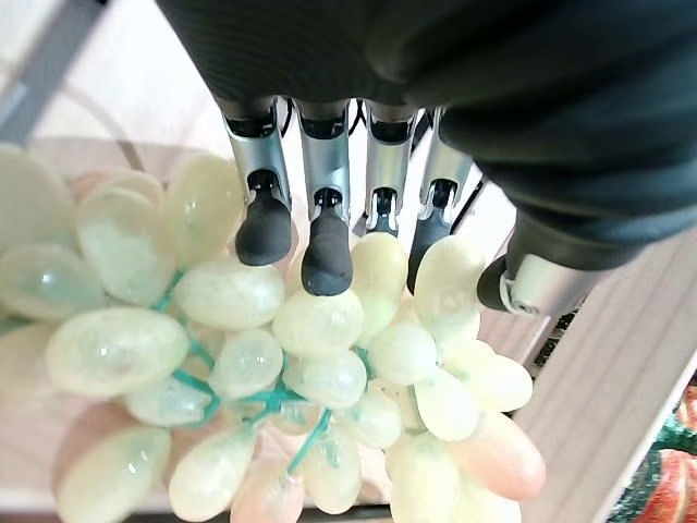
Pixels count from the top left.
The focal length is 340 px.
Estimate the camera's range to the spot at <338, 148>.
10.8 centimetres
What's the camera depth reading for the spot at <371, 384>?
10.7 centimetres
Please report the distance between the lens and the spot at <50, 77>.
9.9 centimetres
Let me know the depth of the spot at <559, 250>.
5.9 centimetres
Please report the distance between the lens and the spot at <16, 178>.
9.6 centimetres
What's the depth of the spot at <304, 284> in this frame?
9.5 centimetres
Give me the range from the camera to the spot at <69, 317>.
9.0 centimetres
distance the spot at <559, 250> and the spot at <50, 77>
14.2 centimetres
